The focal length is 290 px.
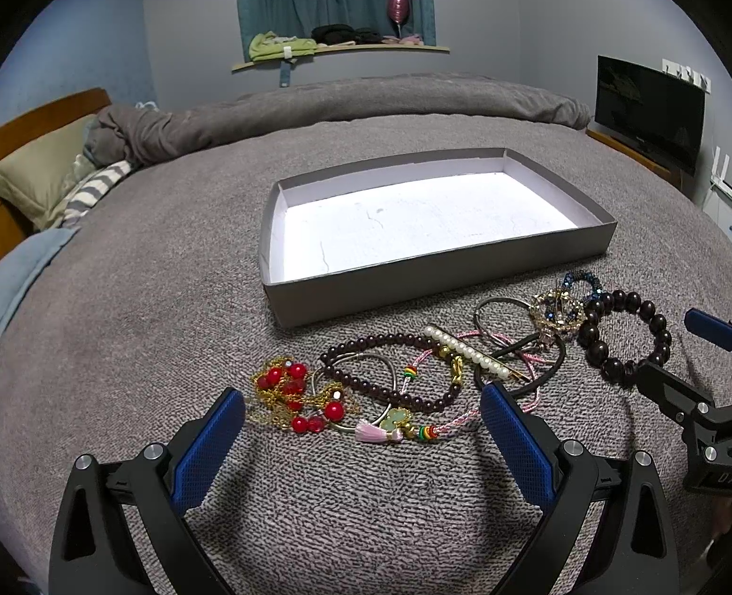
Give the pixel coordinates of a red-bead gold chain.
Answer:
[295, 394]

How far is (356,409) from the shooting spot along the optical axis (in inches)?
5.31

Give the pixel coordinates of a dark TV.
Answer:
(648, 112)

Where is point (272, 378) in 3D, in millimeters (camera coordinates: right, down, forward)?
(-49, 42, 142)

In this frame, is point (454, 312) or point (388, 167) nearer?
point (454, 312)

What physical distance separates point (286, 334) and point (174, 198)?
414mm

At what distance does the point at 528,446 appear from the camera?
0.068 metres

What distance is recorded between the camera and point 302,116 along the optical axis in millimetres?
655

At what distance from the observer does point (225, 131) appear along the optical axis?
2.106ft

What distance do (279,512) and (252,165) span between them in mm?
520

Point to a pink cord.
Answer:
(451, 427)

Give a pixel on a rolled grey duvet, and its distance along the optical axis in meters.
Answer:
(363,107), 0.660 meters

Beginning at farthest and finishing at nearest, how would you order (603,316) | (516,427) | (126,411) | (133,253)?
(133,253) → (603,316) → (126,411) → (516,427)

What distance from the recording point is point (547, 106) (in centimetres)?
66.0

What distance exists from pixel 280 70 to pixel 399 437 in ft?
7.506

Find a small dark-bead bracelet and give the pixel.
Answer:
(387, 373)

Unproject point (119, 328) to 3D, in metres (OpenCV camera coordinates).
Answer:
(-0.223, 0.026, 0.192)

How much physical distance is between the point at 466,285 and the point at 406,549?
0.157 meters

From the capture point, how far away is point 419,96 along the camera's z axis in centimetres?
65.5

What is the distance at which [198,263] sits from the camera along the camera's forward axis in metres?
0.244

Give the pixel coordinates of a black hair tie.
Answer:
(548, 368)

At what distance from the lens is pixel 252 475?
10.8 cm

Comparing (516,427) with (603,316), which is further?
(603,316)
